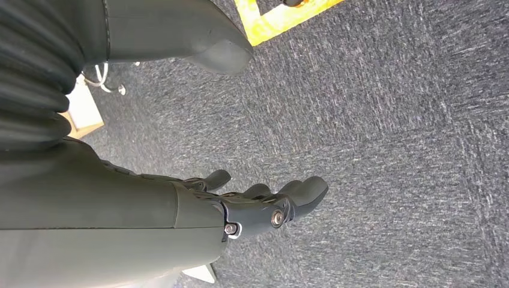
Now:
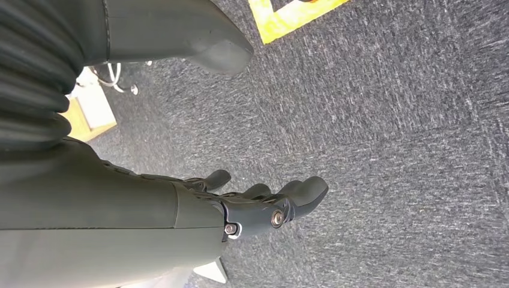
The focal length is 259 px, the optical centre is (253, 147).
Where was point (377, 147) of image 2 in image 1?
[360, 148]
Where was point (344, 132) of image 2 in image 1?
[328, 133]
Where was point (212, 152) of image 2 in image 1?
[200, 152]
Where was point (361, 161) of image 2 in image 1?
[345, 161]
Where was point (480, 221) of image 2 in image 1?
[454, 218]
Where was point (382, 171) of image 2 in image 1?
[365, 171]
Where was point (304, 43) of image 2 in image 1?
[290, 46]
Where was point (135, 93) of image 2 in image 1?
[122, 93]
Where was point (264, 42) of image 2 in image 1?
[252, 44]
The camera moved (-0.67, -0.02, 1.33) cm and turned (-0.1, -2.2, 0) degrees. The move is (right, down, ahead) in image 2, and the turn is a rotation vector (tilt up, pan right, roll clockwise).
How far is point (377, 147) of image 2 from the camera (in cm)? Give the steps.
Same point in image 1: (360, 148)
Lens distortion: small
With the camera's turn undone = (360, 148) rotated by (0.1, 2.2, 0) degrees = (372, 148)
Disparity in x = 372 - 377 = -5 px, too small to triangulate
Estimated depth ≈ 59.9 cm
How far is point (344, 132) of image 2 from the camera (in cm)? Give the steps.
Same point in image 1: (328, 133)
Lens distortion: small
With the camera's turn undone = (328, 133) rotated by (0.1, 2.2, 0) degrees = (339, 132)
Disparity in x = 339 - 344 = -5 px, too small to triangulate
Estimated depth ≈ 63.9 cm
